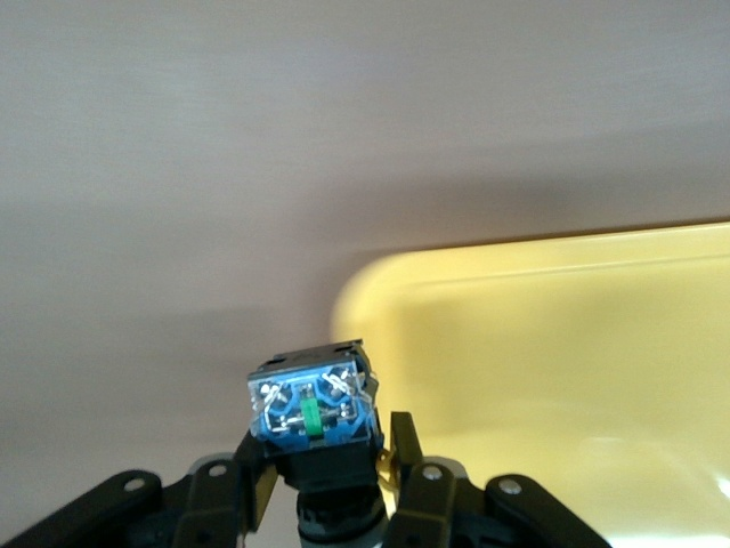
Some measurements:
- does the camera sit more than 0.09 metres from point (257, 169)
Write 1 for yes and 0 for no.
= 1
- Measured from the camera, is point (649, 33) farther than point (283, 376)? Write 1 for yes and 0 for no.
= 1
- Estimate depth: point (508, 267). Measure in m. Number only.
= 0.200
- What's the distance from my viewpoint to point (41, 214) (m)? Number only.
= 0.216
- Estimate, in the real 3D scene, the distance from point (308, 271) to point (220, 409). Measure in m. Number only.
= 0.095
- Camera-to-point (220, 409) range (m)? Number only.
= 0.245
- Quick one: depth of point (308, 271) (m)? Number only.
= 0.223
